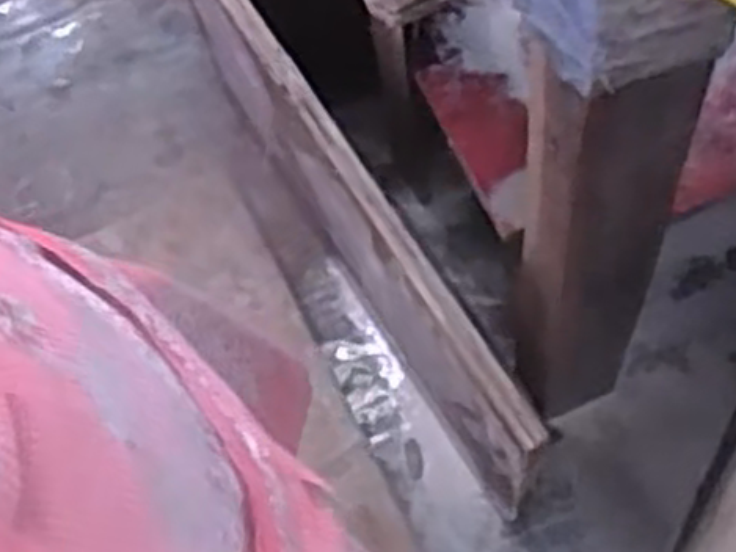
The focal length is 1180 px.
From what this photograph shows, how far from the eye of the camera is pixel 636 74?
0.614 m

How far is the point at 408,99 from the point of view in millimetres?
1238

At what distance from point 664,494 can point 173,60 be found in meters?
0.737

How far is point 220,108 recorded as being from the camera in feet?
4.420

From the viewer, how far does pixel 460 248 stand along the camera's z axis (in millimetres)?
1298

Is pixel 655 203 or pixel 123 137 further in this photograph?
pixel 123 137

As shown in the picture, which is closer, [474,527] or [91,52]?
[474,527]

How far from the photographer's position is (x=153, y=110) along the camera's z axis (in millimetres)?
1372

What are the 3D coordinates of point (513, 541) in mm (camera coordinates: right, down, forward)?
(145, 264, 1182)

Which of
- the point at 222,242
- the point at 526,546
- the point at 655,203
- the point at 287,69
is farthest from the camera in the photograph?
the point at 222,242

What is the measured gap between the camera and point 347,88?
125.3 cm

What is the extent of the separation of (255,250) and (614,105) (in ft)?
2.324

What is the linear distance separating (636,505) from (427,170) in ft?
1.346

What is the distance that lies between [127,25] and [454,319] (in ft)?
2.496

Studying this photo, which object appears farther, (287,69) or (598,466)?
(598,466)

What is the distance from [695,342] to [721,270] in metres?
0.087

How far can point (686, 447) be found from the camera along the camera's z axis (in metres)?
1.183

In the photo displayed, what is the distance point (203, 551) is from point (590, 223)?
0.446m

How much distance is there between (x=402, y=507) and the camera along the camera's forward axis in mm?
1198

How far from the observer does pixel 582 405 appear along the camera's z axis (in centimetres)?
122.3

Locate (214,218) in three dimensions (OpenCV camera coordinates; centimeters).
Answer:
(-17.1, -6.4, 131.9)

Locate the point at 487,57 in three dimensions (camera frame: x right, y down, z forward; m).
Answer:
(0.105, -0.192, 1.029)

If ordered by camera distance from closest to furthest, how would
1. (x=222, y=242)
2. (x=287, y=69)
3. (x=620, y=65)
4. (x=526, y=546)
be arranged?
1. (x=620, y=65)
2. (x=287, y=69)
3. (x=526, y=546)
4. (x=222, y=242)
